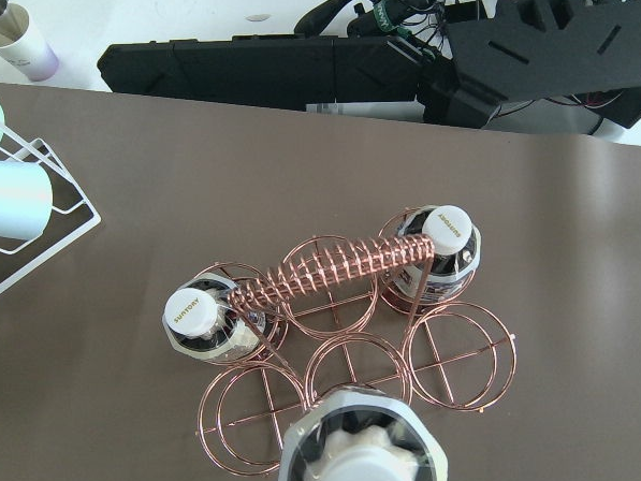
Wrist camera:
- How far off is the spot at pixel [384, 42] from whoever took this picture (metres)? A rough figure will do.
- 0.57 m, roughly.
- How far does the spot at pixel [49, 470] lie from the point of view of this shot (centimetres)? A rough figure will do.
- Around 50 cm.
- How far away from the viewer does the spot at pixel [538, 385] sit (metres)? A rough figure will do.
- It's about 0.49 m away.
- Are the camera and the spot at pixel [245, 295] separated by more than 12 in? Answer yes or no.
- No
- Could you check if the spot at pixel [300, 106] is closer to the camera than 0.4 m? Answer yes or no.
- No
